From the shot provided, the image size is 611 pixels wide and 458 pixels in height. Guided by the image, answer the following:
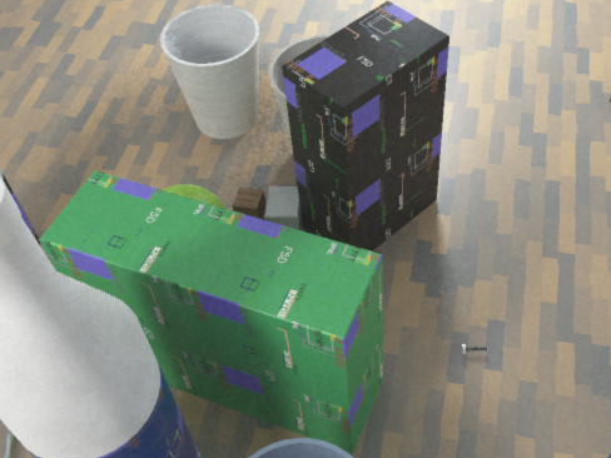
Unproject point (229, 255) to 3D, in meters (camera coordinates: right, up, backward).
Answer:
(-0.043, -0.015, -0.450)

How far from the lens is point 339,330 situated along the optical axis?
41.3 centimetres

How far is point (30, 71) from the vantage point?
0.809 metres

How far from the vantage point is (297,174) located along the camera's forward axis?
23.64 inches

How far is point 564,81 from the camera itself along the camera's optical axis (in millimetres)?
741

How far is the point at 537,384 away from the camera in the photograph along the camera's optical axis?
0.548m

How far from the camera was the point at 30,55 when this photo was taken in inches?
32.53

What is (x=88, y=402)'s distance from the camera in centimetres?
35.2

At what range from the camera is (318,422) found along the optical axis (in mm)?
509

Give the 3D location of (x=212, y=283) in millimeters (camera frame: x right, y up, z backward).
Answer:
(-52, -30, -439)

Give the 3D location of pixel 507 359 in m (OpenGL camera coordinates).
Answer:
(0.147, -0.095, -0.562)

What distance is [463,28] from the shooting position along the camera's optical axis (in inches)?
31.61
